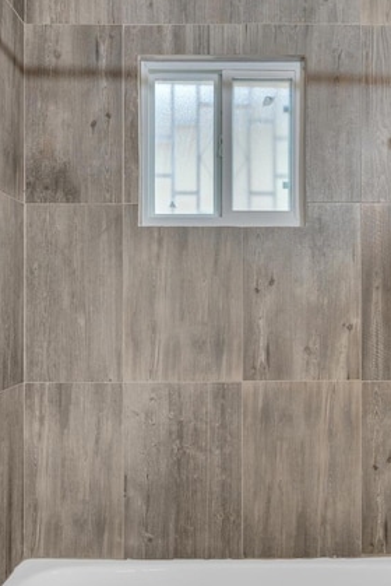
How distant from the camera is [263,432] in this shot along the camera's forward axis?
7.61 ft

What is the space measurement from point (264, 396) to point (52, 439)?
69 centimetres

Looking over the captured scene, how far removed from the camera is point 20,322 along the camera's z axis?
2.35 metres

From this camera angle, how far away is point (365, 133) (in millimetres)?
2333

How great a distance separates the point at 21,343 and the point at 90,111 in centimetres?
77

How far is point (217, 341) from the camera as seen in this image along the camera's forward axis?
233 centimetres

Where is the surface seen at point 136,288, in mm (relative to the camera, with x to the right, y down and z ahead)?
(-186, -12, 2350)

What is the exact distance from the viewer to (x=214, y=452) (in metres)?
2.32

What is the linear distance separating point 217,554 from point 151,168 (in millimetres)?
1256

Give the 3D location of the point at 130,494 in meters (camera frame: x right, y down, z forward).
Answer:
(-0.21, 0.64, 2.34)

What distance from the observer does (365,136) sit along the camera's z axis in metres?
2.33

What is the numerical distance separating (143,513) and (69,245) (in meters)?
0.89

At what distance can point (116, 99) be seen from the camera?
2.37 m

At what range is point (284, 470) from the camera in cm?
231

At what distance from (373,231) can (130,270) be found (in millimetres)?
787

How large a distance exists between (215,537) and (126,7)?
1705 mm

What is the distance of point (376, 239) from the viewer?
2.33 meters

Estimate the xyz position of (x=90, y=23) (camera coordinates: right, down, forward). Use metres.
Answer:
(-0.33, -0.85, 2.38)
